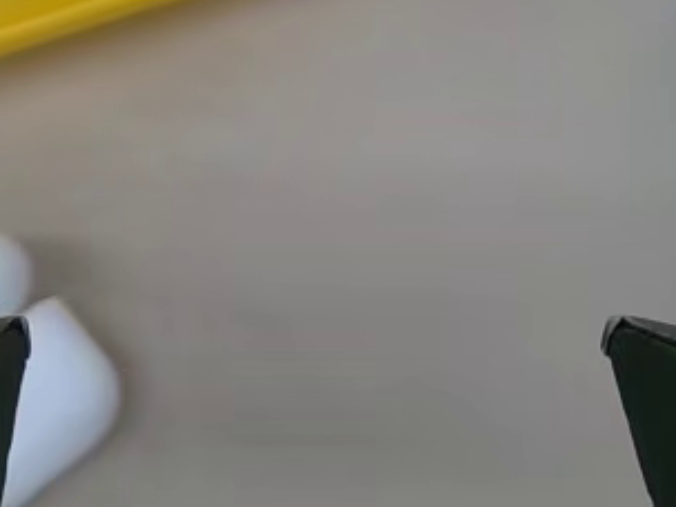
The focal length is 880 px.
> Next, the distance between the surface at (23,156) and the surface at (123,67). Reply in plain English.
Estimated: 1.3 inches.
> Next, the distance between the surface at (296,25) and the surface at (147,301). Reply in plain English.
Estimated: 3.1 inches.
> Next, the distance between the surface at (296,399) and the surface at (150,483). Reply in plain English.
Estimated: 1.5 inches.
